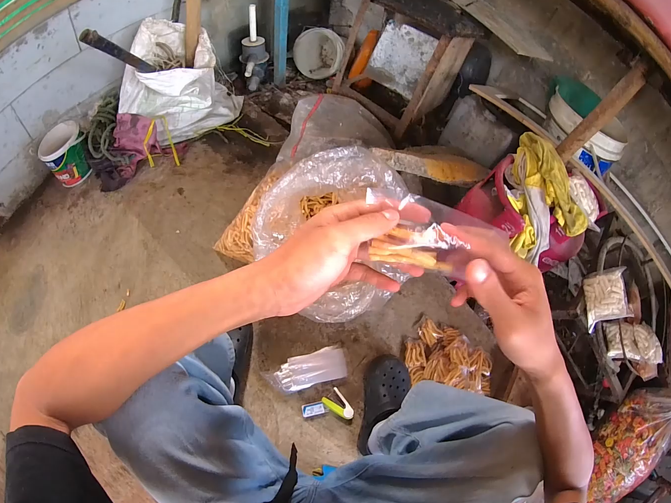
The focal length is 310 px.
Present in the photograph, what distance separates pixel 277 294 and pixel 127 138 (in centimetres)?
93.0

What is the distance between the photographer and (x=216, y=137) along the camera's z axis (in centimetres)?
97.1

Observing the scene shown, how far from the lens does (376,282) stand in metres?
0.282

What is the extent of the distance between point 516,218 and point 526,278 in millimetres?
428

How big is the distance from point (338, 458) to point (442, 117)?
4.738 ft

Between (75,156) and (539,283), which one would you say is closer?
(539,283)

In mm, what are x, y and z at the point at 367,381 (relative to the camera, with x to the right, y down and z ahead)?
(85, 324, 714)

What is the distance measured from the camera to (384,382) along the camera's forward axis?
0.682 m

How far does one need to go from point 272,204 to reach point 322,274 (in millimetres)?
406

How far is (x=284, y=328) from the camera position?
29.64 inches

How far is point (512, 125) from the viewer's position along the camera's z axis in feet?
2.945

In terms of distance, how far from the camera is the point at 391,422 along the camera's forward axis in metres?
0.570

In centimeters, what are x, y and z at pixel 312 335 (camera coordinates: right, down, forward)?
(-5.7, 21.6, 76.4)

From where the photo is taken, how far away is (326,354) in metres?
0.716

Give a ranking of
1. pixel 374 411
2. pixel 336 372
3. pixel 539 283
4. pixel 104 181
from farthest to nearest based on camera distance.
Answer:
1. pixel 104 181
2. pixel 336 372
3. pixel 374 411
4. pixel 539 283

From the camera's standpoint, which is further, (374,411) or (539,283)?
(374,411)

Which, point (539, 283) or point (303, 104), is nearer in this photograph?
point (539, 283)

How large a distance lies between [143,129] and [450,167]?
91.5 centimetres

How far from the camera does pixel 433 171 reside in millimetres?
739

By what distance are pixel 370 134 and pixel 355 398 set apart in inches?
29.51

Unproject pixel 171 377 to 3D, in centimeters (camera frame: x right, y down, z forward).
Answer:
(-14.1, 10.7, 22.0)

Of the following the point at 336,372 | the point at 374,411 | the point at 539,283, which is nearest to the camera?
the point at 539,283

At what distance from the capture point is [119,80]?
0.784 meters
